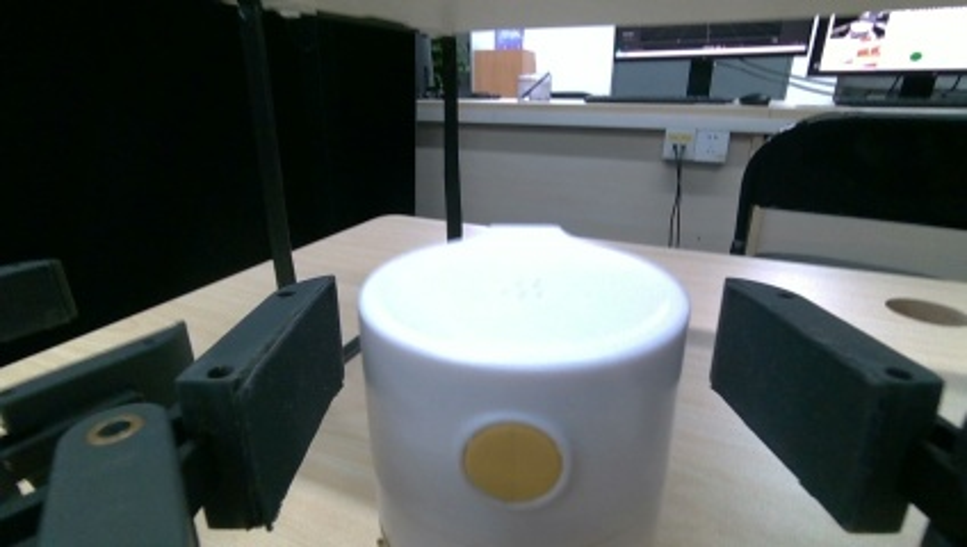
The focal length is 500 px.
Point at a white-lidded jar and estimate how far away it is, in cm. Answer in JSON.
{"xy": [523, 377], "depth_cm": 6.7}
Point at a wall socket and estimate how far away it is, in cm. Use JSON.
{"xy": [696, 144], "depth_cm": 138.4}
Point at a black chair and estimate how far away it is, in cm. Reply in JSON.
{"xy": [867, 172], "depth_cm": 74.1}
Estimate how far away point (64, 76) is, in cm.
98.4
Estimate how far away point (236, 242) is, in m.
1.39
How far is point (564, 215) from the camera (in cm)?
161.5
